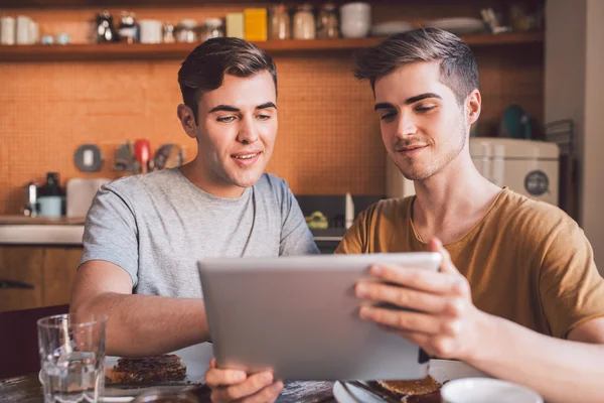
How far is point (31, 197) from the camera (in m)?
3.242
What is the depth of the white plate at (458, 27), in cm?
290.5
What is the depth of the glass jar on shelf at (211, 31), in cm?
315.6
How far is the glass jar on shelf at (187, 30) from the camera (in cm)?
317.6
